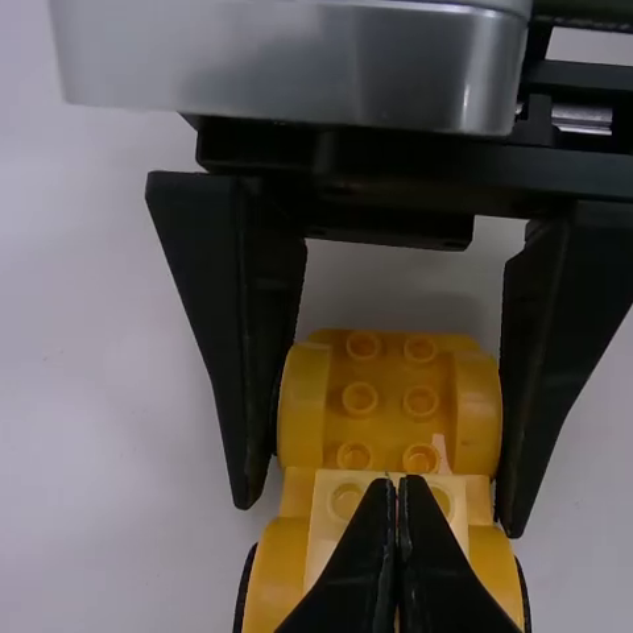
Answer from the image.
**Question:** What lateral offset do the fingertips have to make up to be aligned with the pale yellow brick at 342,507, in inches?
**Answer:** Close to 0.4 in to the left.

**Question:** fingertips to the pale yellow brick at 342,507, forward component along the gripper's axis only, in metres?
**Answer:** 0.005 m from the fingertips.

